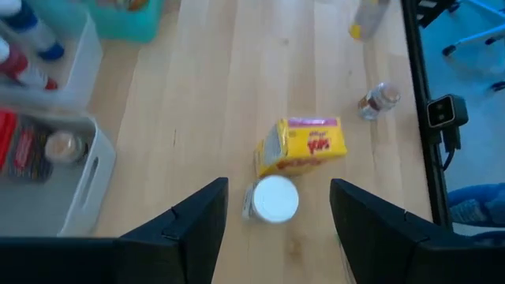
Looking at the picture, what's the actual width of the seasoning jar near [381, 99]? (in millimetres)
37mm.
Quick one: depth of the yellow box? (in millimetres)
249mm.
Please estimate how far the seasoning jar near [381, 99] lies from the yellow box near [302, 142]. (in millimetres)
199mm.
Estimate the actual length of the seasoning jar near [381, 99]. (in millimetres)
63mm.
